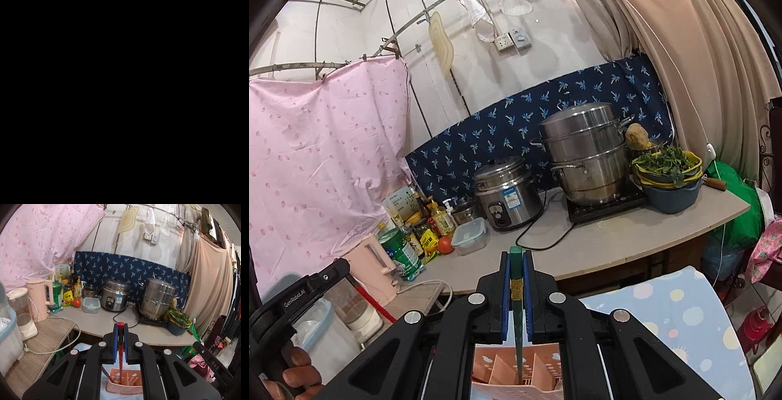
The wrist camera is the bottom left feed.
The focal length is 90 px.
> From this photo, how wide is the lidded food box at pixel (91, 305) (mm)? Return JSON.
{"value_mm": 150}
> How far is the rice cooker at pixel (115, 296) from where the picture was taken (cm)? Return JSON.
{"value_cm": 75.5}
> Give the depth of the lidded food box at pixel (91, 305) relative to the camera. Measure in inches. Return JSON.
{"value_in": 28.0}
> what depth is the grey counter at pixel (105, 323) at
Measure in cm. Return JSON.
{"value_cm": 65.0}
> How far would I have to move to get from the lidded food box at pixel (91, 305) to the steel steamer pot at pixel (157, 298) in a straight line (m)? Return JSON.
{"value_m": 0.521}
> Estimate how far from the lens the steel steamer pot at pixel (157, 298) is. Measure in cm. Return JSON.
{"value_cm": 67.6}
